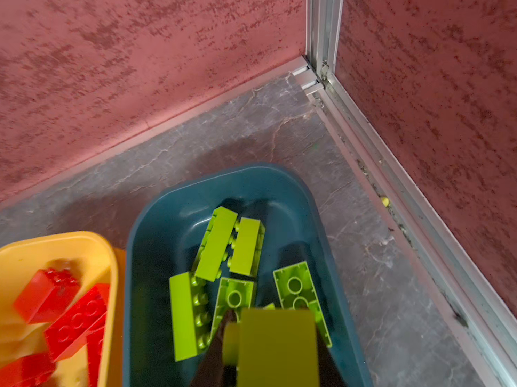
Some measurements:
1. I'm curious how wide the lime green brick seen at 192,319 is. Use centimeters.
It's about 3.2 centimeters across.
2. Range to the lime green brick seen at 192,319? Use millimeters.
The camera is 200 millimeters from the lime green brick seen at 192,319.
